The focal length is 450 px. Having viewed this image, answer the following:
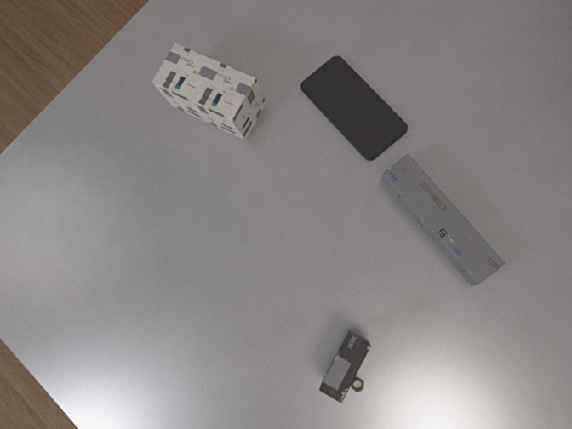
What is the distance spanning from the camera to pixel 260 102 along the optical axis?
0.658 m

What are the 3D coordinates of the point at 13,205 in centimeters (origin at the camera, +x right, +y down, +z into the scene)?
(-41.8, -1.4, 70.5)

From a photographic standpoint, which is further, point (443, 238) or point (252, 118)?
point (252, 118)

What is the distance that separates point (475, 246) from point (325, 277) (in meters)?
0.198

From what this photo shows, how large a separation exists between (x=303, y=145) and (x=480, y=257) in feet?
0.936

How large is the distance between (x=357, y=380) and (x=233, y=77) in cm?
43.1

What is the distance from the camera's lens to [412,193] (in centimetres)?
58.6

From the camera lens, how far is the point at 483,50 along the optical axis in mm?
651

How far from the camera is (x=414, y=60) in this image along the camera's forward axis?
2.175ft

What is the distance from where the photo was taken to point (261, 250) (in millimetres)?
638

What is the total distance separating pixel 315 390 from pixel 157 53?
0.560 metres

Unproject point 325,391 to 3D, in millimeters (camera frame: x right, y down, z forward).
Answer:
(45, 200, 509)

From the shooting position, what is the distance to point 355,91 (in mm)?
657

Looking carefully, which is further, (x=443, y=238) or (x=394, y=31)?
(x=394, y=31)

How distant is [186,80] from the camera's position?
619mm

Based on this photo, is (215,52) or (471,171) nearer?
(471,171)

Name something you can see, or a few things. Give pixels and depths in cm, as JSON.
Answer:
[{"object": "phone", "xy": [353, 108], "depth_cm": 65.2}, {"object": "box", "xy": [210, 90], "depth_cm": 61.1}]

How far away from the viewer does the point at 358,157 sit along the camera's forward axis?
2.118 feet
